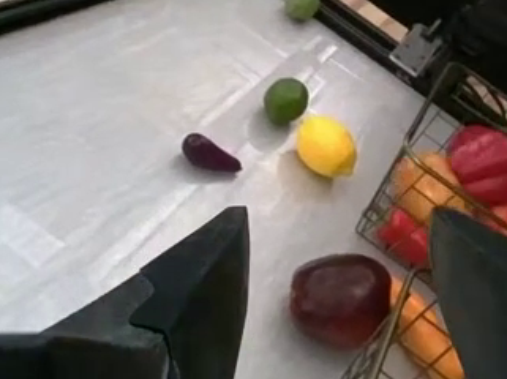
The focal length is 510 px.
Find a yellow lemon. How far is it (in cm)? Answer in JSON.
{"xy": [327, 152], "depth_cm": 49.7}
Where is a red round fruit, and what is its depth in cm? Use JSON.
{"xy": [341, 281], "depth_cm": 36.7}
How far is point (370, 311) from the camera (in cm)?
36.1
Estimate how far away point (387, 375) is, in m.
0.39
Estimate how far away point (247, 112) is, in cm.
54.2
